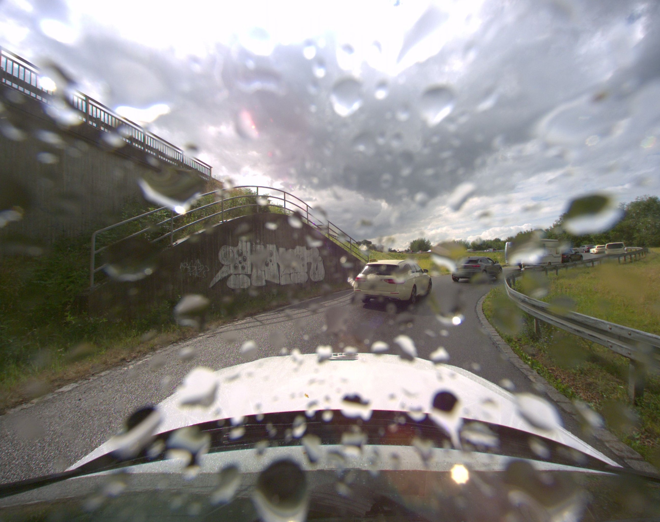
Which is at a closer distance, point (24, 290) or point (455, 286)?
point (24, 290)

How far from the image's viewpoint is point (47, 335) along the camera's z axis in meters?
4.42

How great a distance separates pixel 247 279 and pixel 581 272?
21.9 meters

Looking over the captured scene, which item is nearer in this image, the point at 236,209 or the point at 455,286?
the point at 236,209

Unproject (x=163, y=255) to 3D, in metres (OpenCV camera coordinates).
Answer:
(-4.75, -0.11, 6.86)

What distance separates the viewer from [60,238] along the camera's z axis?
8.19m

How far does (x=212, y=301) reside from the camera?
7403 mm

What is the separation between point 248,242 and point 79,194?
234 inches

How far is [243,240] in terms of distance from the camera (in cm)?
981

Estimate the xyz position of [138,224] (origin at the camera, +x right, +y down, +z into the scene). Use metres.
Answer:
(-5.93, -1.05, 7.46)

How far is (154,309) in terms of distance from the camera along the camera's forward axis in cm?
604

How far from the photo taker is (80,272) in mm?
6159

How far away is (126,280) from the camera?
5968 millimetres

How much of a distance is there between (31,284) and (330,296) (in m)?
8.01

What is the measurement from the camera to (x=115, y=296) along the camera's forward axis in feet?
18.7

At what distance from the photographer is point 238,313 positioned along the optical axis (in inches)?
272

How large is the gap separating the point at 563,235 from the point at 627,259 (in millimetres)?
54545

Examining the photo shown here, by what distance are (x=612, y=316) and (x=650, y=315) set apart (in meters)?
0.59

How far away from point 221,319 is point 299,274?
6.61 m

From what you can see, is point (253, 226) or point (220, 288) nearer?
point (220, 288)

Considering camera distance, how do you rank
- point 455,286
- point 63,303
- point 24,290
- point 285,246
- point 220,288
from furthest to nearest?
1. point 455,286
2. point 285,246
3. point 220,288
4. point 24,290
5. point 63,303

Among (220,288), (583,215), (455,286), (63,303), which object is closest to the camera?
(63,303)

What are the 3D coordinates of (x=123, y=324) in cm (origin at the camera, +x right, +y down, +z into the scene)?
(-479, 146, 561)
